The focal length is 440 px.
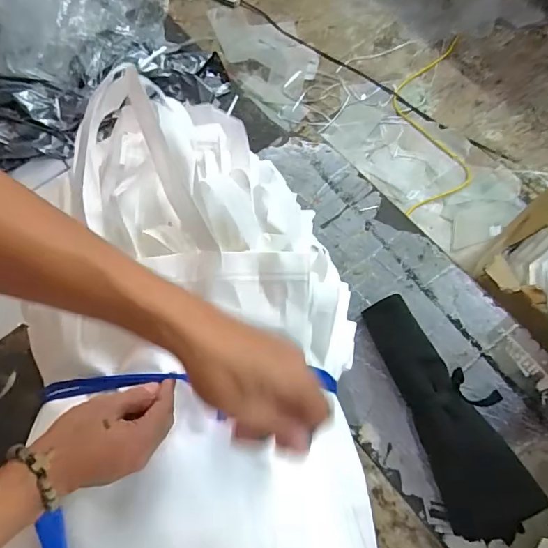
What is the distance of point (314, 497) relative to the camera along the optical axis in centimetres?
44.5

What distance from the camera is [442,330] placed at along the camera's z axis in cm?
66.3

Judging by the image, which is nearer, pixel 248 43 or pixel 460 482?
pixel 460 482

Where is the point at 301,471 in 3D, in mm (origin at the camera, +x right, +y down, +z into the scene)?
(28, 202, 445)

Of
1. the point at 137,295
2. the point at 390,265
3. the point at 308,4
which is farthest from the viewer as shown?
the point at 308,4

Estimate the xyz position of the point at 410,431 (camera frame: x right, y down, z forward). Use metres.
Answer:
(0.193, 0.223, 0.617)

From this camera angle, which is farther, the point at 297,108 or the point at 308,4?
the point at 308,4

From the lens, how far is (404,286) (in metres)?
0.693

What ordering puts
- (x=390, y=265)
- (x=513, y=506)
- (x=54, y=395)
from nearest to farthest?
(x=54, y=395) < (x=513, y=506) < (x=390, y=265)

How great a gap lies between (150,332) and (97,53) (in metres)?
1.297

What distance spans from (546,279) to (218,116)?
21.22 inches

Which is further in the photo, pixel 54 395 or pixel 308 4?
pixel 308 4

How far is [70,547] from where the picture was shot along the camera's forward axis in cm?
38.9

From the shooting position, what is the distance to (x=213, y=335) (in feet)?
0.900

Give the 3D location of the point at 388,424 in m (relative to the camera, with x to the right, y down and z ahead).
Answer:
(0.165, 0.217, 0.627)

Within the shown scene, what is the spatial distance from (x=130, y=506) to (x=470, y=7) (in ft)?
5.587

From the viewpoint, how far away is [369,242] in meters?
0.721

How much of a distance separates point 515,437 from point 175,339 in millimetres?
550

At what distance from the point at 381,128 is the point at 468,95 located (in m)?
0.293

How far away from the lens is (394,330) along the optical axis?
63.3cm

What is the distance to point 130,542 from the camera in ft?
1.308

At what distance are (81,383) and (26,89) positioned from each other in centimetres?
108.0

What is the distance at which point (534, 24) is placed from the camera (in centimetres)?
140.4
